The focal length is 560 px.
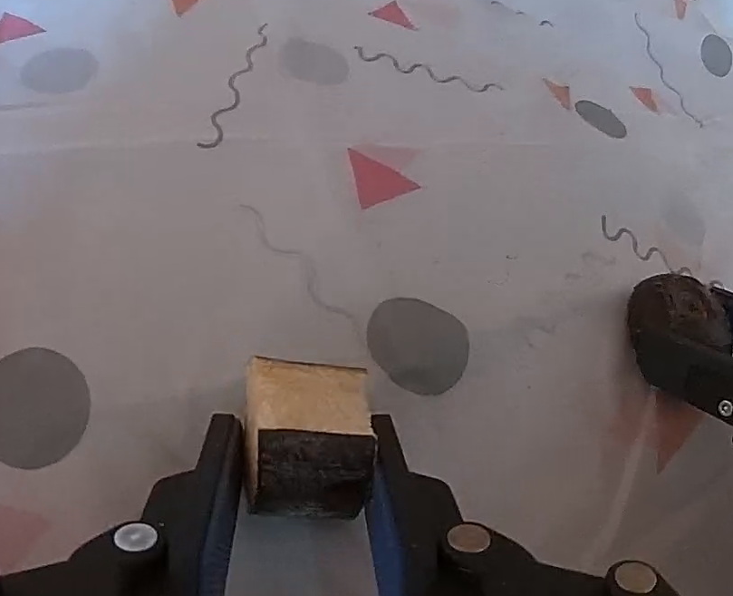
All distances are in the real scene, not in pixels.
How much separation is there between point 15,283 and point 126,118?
72 mm

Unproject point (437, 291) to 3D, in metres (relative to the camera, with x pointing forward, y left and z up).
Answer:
(0.167, -0.021, 0.002)

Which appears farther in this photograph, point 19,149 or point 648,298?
point 648,298

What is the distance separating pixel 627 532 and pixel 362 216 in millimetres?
126

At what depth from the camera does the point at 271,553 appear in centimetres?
11.3

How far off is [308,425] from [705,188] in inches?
10.33

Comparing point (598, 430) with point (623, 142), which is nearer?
point (598, 430)

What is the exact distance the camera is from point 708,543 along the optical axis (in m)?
0.143

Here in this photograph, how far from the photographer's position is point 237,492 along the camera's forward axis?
0.350 feet

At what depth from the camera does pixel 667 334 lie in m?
0.160

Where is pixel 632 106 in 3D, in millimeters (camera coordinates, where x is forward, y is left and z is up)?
(278, -154, 106)

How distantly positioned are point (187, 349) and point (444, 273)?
8.1 centimetres

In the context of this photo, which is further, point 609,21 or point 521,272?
point 609,21

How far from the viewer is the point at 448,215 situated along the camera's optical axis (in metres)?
0.187

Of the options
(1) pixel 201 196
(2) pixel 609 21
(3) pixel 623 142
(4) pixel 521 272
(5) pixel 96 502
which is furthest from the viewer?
(2) pixel 609 21

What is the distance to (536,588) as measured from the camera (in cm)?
6.8

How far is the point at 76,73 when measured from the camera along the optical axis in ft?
0.572

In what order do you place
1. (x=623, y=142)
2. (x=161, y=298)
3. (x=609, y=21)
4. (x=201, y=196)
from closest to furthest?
1. (x=161, y=298)
2. (x=201, y=196)
3. (x=623, y=142)
4. (x=609, y=21)

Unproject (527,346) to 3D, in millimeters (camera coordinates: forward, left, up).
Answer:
(166, -50, -15)

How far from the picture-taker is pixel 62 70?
0.173m

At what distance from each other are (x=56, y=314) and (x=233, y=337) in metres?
0.047

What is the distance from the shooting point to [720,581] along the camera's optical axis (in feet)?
0.450

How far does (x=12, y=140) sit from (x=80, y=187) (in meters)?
0.035
